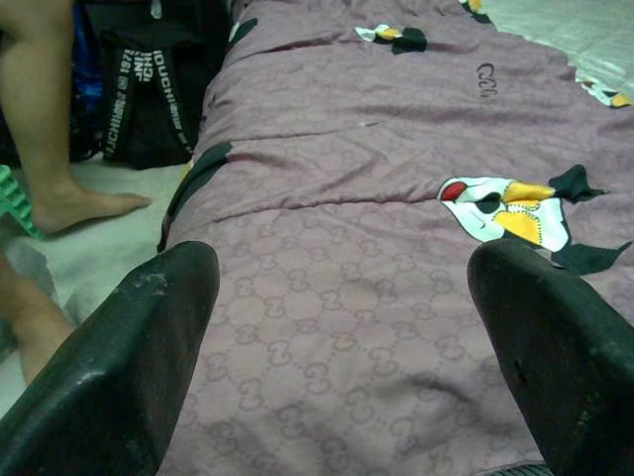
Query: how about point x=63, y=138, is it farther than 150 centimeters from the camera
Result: no
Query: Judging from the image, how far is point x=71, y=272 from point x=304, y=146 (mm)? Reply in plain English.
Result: The vector from point x=71, y=272 to point x=304, y=146 has a length of 690 millimeters.
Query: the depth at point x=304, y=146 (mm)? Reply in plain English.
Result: Looking through the camera, point x=304, y=146 is about 385 millimeters away.
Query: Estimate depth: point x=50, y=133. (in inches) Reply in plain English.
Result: In camera coordinates, point x=50, y=133 has a depth of 31.0 inches.
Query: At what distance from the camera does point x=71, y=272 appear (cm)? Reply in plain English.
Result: Looking through the camera, point x=71, y=272 is about 83.4 centimeters away.
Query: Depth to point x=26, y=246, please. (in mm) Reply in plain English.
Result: The estimated depth of point x=26, y=246 from the camera is 877 millimeters.
